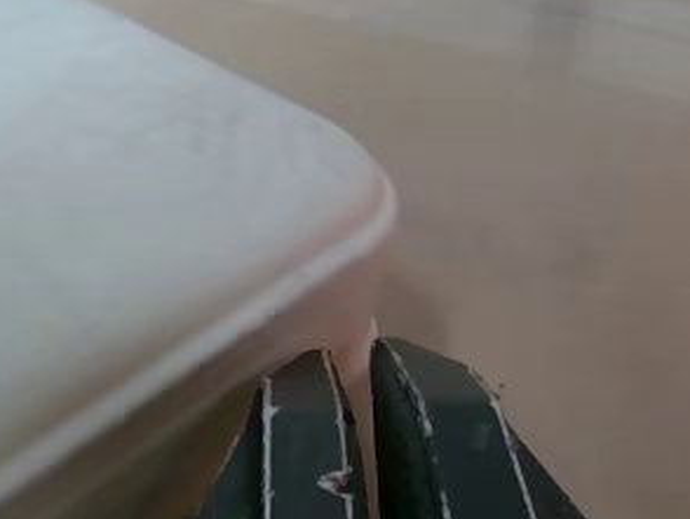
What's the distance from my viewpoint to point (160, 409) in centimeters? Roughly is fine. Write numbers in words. eight centimetres
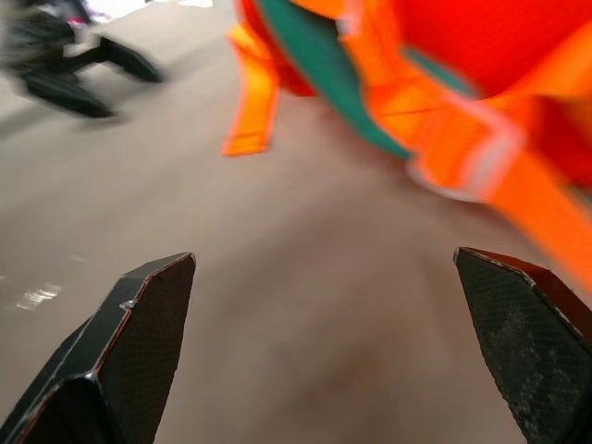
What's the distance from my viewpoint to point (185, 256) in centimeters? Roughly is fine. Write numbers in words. nine centimetres
